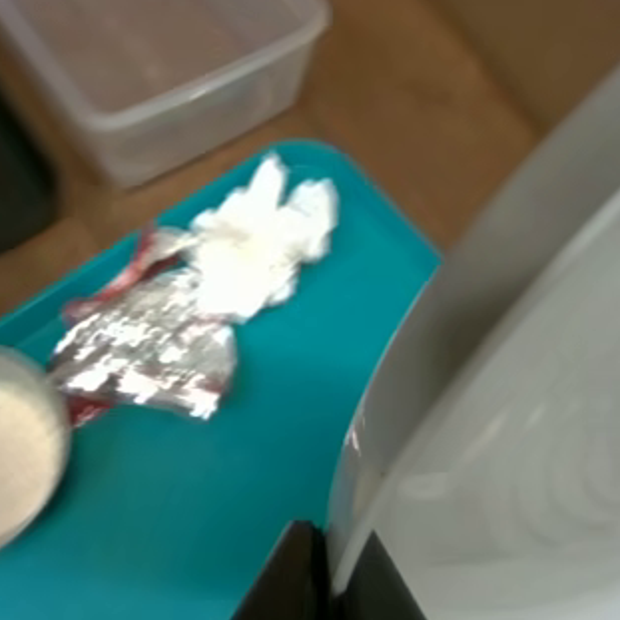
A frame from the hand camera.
What's the actual width across the foil wrapper near (144, 353)? (Unit: meters)
=> 0.102 m.
distance camera the foil wrapper near (144, 353)
(Unit: meters)
=> 0.401 m.
